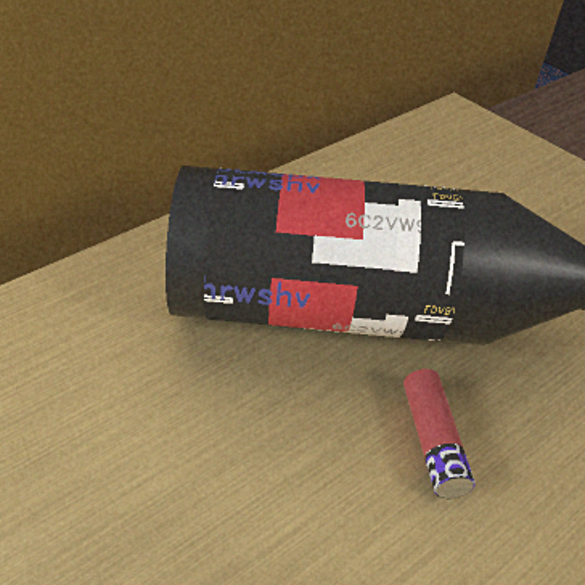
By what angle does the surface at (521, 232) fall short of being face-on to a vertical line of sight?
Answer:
32 deg
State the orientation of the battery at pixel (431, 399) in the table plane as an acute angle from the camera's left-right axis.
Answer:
83 deg
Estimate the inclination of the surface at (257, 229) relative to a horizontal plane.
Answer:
37 deg
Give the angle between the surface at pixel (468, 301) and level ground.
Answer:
74 deg
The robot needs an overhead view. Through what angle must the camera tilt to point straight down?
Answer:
48 deg
